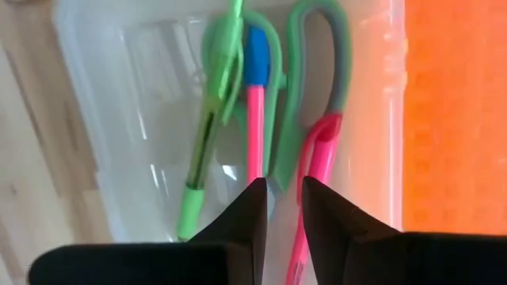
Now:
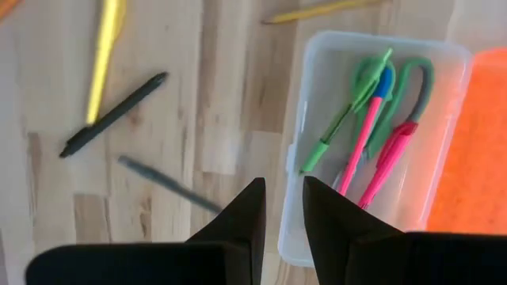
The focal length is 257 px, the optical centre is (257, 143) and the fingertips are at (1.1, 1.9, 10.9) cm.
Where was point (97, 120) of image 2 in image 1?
out of view
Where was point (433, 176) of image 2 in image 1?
[391, 191]
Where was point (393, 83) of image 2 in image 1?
[278, 54]
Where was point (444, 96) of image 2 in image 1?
[373, 55]
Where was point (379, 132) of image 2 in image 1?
[282, 145]
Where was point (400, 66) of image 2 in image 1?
[282, 19]
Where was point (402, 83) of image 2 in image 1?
[295, 49]
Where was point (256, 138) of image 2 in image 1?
[92, 203]
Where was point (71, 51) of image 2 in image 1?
out of view
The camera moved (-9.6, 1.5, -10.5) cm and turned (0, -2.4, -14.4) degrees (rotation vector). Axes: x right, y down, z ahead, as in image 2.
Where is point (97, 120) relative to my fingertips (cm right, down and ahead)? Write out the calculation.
In image 1: out of view, so can't triangulate
Depth ≈ 25.7 cm
Right of the camera ≈ -16.2 cm
Down from the camera ≈ -2.3 cm
From the fingertips = (right, down, depth) - fingertips = (-16.2, -2.3, 25.7) - (1.1, 1.9, 10.9) = (-17.3, -4.2, 14.8) cm
Between the fingers? no
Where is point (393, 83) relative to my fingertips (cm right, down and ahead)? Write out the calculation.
In image 1: (278, 54)
Lens distortion: small
Corrected for the turn = (278, 54) rotated by (0, 2.4, 14.4) degrees = (310, 63)
Parallax in x = 310 - 393 = -83 px
Pixels from centre = 310 - 257 = 53 px
Depth = (focal length · move right - pixels from centre · move ahead) / parallax = (257 · (-9.6) - 53 · (-10.5)) / (-83) = (-2467.2 - (-556.5)) / (-83) = -1910.7 / (-83) = 23.0 cm
Right of the camera = (x - centre x) · depth / focal length = (393 - 257) · 23.0 / 257 = 12.2 cm
Down from the camera = (y - centre y) · depth / focal length = (83 - 143) · 23.0 / 257 = -5.4 cm
From the fingertips = (right, down, depth) - fingertips = (12.2, -5.4, 23.0) - (1.1, 1.9, 10.9) = (11.1, -7.3, 12.1) cm
Between the fingers? no
